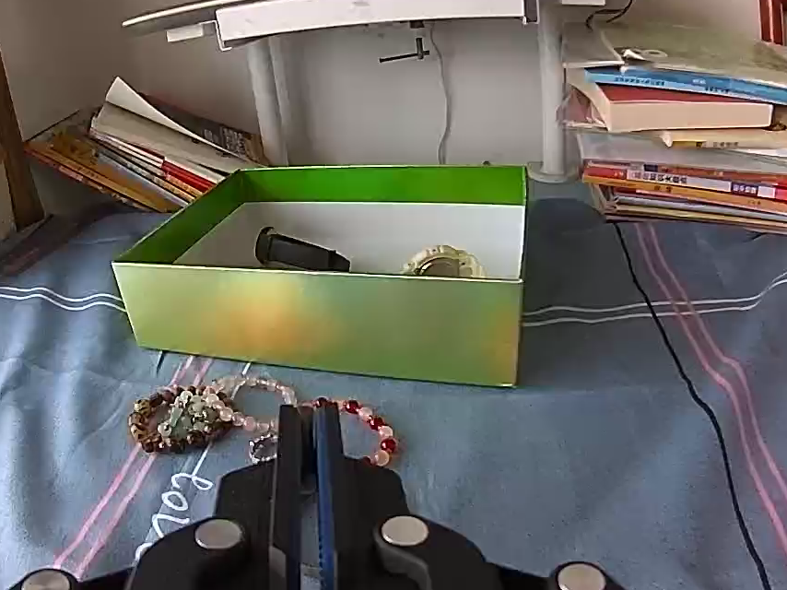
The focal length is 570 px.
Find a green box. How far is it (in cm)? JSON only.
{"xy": [193, 287], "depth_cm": 36.8}
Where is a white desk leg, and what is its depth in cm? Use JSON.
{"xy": [260, 58], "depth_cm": 64.8}
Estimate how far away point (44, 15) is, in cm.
67.5
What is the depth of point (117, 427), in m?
0.341
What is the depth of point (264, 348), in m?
0.372
